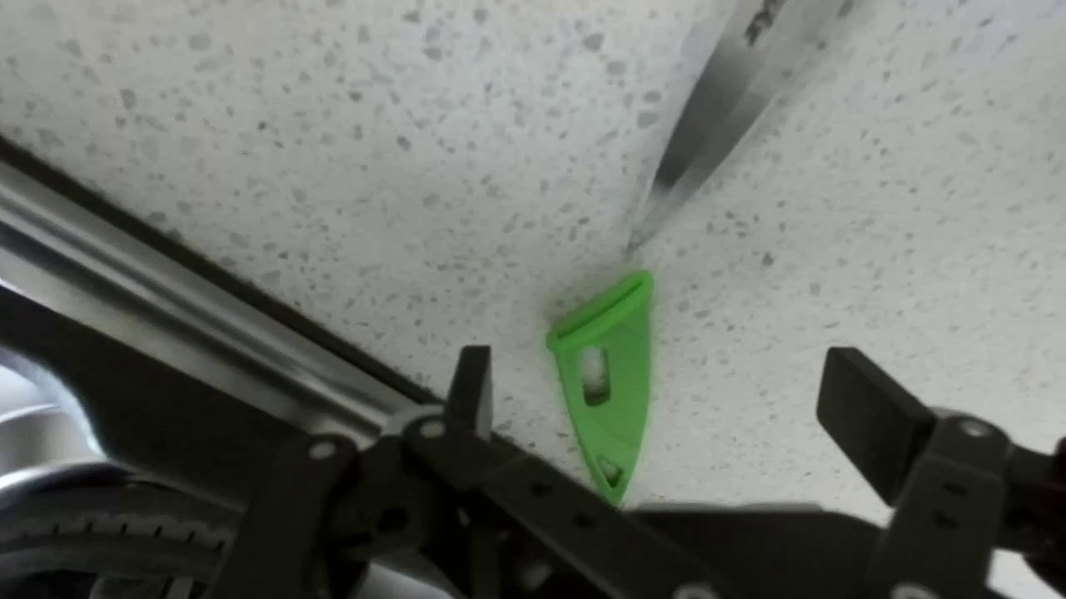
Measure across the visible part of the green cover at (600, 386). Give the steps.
True span ≈ 2.7 cm
Endpoints: (562, 385), (649, 388)
Span in pixels = √((649 - 562)² + (388 - 385)²) = 87 px
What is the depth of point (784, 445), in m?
0.21
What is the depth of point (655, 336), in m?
0.17
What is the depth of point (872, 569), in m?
0.07
